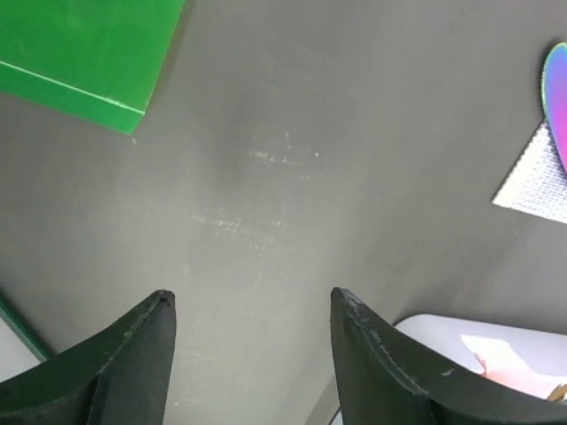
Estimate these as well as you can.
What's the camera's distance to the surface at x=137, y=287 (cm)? 19.2 cm
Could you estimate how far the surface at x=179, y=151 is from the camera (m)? 0.170 m
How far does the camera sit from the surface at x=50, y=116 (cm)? 15.3 cm
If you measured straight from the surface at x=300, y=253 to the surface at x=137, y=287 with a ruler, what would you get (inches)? 2.7 in
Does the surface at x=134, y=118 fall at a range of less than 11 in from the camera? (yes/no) yes
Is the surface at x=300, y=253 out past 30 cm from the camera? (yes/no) no
